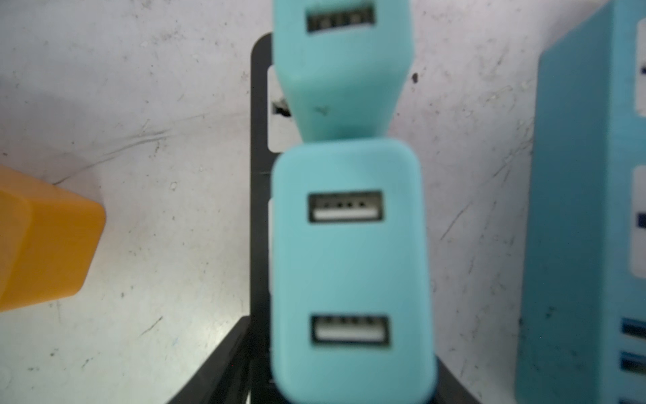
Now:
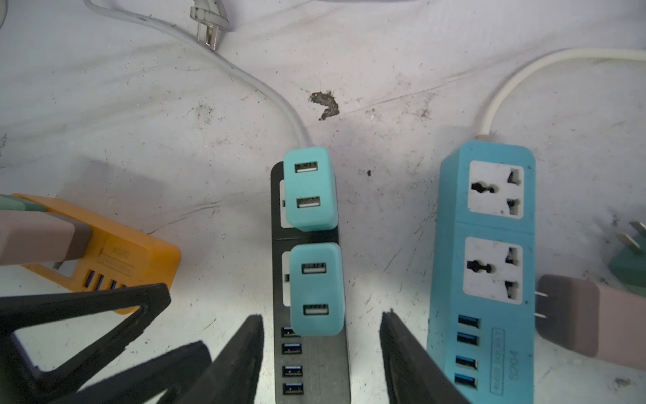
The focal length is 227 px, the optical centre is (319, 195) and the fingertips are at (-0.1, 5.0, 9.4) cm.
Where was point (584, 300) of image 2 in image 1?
out of view
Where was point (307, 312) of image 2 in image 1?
[321, 335]
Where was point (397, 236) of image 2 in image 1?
[464, 180]
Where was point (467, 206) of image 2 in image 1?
[634, 107]
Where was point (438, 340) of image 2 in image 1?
[560, 360]
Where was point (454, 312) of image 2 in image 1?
[612, 313]
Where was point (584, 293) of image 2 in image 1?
out of view
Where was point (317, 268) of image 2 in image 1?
[353, 210]
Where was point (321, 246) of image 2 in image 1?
[369, 145]
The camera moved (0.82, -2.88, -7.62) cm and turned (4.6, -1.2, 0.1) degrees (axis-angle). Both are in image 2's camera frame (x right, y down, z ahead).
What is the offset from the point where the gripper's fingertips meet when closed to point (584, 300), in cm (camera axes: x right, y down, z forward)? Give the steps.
Same point in image 1: out of view, so can't triangulate
Estimated depth ≈ 13.9 cm
Right of the camera ≈ 16.3 cm
Down from the camera ≈ 6.1 cm
Offset = (right, down, depth) - fingertips = (16.3, 6.1, 13.9) - (-0.1, 5.0, 9.4) = (16.4, 1.1, 4.5) cm
If I closed now, would that point be between the fingertips? no
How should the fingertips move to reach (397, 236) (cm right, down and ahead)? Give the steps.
Same point in image 1: (464, 180)
Lens distortion: small
Corrected for the turn = (464, 180) rotated by (-4.6, 1.2, -0.1) degrees = (470, 198)
Shift in x = 470 - 397 = 73 px
Pixels from centre = 470 - 319 = 151 px
Depth = (focal length · move right - pixels from centre · move ahead) / shift = (227 · 0.82 - 151 · (-7.62)) / 73 = (186.14 - (-1150.62)) / 73 = 1336.76 / 73 = 18.3 cm
Right of the camera ≈ 6.4 cm
Down from the camera ≈ 3.1 cm
Offset = (right, down, depth) - fingertips = (6.4, 3.1, 18.3) - (-0.1, 5.0, 9.4) = (6.5, -1.9, 8.9) cm
If I closed now, would that point be between the fingertips? no
